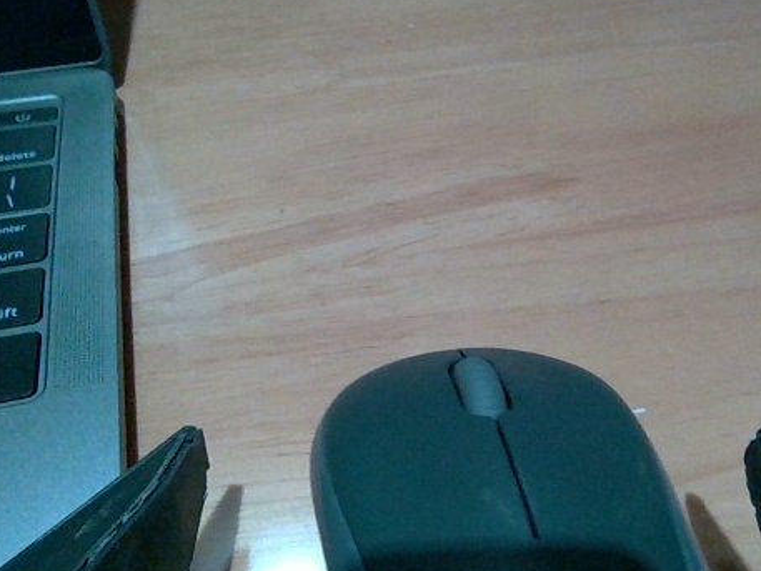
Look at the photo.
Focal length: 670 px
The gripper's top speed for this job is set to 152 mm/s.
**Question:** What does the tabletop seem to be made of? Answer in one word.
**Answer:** Wood

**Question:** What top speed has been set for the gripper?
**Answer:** The gripper's top speed is set to 152 mm/s.

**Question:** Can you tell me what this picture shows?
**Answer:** A dark computer mouse sits on a light wooden surface between the tips of a gripper, with part of a laptop visible on the left.

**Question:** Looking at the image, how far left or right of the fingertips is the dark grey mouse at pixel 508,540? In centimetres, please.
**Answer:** right 0.4 centimeters

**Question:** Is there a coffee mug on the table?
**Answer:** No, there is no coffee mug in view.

